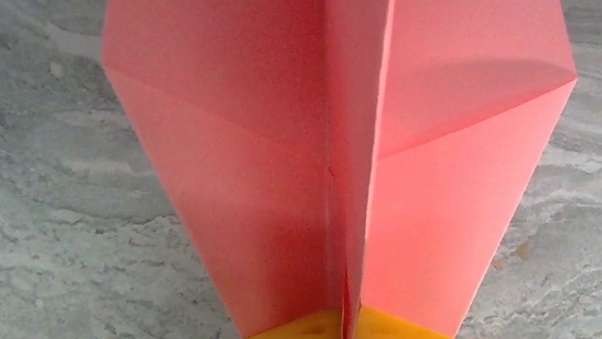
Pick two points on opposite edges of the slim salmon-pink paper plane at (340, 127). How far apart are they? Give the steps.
Actual span ~ 9.5 cm
Opposite edges: (134, 127), (553, 127)
Span in pixels = 553 - 134 = 419 px
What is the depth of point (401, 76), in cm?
9.1
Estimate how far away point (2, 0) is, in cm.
8.2
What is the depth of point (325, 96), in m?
0.09
